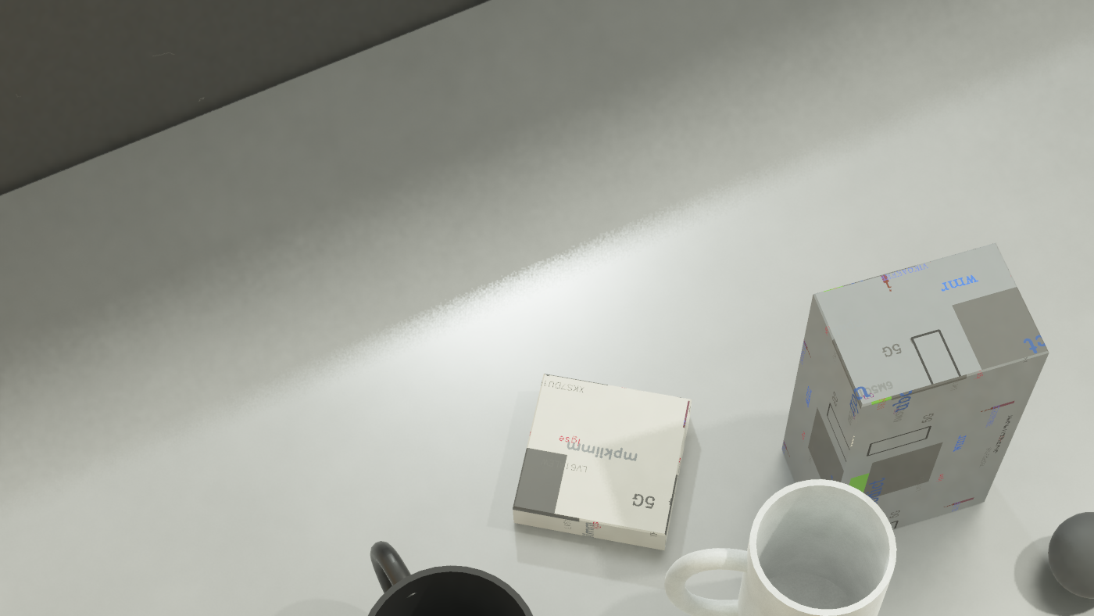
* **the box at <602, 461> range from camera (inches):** 40.5
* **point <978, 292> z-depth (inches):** 35.6
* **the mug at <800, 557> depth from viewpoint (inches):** 39.3
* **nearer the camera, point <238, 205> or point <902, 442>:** point <902, 442>
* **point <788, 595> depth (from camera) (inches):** 39.7
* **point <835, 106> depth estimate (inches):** 45.5
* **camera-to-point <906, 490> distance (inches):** 38.8
